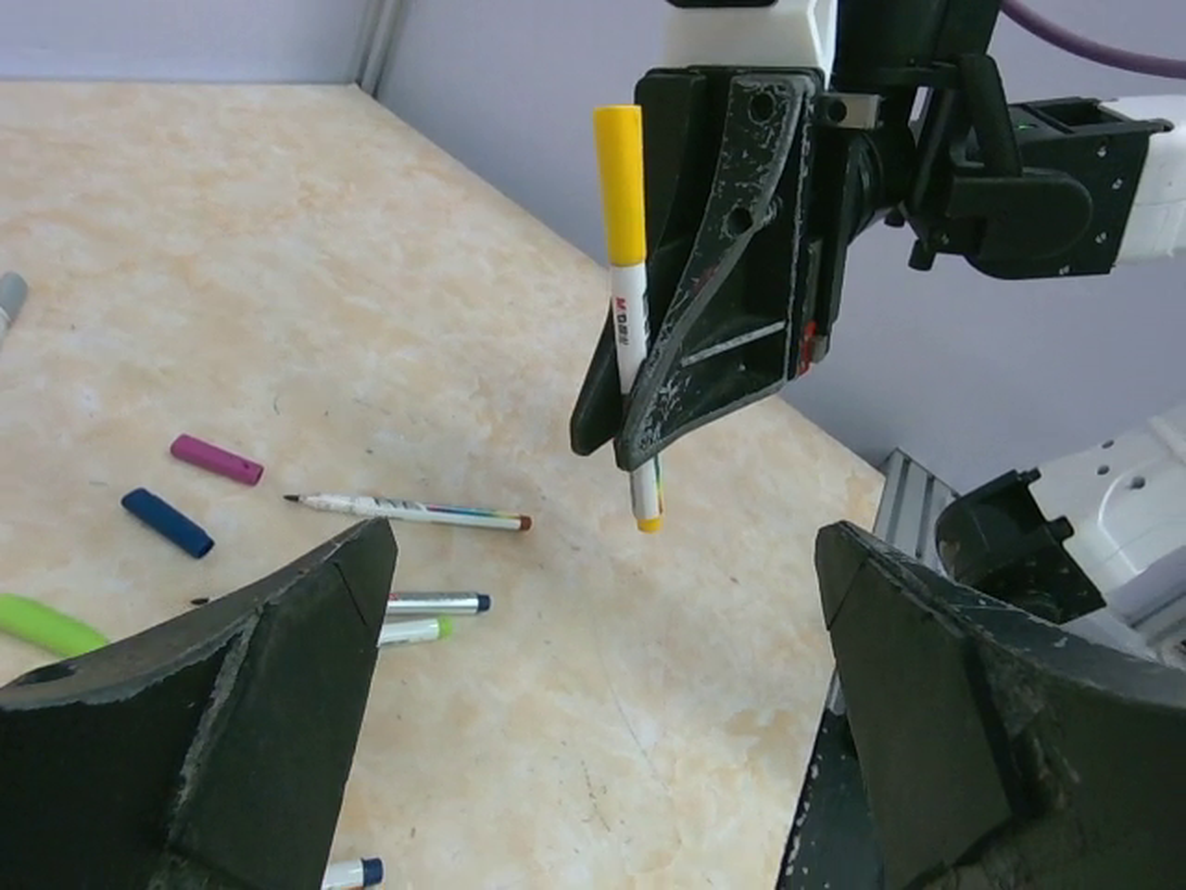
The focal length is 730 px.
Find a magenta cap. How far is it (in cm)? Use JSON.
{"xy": [188, 449], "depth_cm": 35.2}
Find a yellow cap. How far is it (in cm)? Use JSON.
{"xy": [616, 121], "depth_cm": 17.5}
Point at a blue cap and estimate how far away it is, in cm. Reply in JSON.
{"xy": [138, 501], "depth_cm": 31.9}
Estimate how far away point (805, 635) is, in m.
0.485
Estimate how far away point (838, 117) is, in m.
0.220
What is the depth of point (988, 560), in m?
0.405
